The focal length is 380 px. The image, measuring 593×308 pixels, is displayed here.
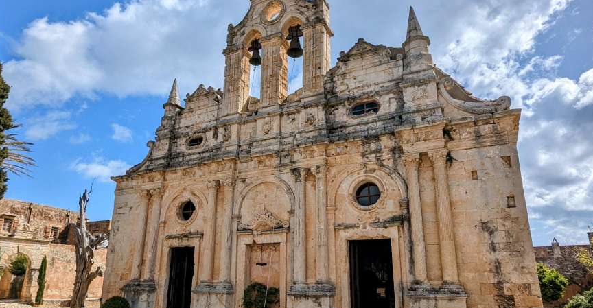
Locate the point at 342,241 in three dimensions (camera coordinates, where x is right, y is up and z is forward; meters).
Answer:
(1.28, -2.49, 10.64)

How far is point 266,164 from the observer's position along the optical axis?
40.9 ft

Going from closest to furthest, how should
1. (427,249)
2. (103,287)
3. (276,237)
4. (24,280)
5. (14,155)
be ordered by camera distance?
(427,249) → (276,237) → (103,287) → (14,155) → (24,280)

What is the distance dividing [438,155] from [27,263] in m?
25.7

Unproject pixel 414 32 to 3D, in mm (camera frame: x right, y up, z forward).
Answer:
(3669, 3775, 12050)

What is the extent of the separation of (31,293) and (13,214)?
260 inches

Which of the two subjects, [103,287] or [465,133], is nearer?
[465,133]

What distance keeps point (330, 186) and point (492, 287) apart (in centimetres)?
477

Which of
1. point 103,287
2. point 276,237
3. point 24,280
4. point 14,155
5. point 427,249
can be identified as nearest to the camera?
point 427,249

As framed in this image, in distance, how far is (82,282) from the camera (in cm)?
1874

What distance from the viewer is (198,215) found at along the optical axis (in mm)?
13179

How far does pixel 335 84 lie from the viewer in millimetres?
12760

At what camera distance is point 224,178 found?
508 inches

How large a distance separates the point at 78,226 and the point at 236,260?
39.8ft

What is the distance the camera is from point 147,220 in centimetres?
1398

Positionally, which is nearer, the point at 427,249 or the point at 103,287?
the point at 427,249

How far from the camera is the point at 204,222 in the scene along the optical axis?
1291cm

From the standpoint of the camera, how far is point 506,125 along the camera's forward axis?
32.1 ft

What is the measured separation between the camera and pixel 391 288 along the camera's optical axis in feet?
36.7

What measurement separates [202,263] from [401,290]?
21.2 feet

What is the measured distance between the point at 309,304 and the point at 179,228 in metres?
5.80

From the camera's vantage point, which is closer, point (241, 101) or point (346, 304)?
point (346, 304)

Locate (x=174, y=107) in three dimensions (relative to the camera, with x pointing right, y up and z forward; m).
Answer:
(-5.16, 1.97, 15.78)
